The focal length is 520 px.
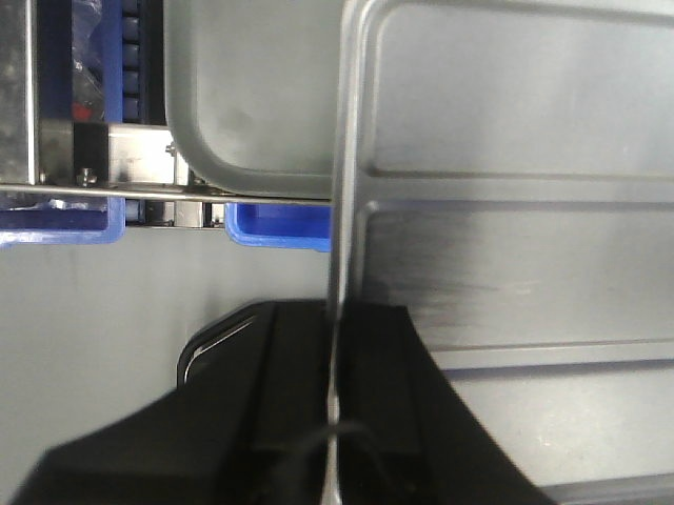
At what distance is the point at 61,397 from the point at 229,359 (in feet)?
3.620

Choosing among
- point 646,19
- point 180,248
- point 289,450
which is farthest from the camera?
point 180,248

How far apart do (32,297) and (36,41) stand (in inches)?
35.06

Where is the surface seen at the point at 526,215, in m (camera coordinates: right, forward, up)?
(0.052, 0.137, 0.003)

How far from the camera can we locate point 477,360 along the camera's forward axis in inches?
5.69

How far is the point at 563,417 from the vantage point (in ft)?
0.500

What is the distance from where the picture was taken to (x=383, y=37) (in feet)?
0.402

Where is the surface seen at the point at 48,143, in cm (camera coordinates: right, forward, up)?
(-12.8, 24.4, 3.9)

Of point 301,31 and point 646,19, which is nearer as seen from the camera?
point 646,19

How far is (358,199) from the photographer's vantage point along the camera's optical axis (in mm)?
129

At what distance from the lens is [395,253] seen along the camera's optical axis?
13.4 centimetres

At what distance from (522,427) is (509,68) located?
0.100 meters

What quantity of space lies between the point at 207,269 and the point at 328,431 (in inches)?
37.47

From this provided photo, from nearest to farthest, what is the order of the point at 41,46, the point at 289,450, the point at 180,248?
1. the point at 289,450
2. the point at 41,46
3. the point at 180,248

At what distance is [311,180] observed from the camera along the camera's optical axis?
0.251 m

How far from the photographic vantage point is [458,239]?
0.445 feet

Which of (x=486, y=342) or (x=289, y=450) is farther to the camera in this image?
(x=486, y=342)

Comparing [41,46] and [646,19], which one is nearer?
[646,19]

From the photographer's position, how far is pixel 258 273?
1.038 meters

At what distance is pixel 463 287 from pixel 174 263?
0.901m

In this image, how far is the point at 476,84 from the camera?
5.03 inches

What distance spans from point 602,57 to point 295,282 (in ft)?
3.025

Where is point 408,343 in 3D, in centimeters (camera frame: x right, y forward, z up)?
(1.5, 9.6, -2.1)
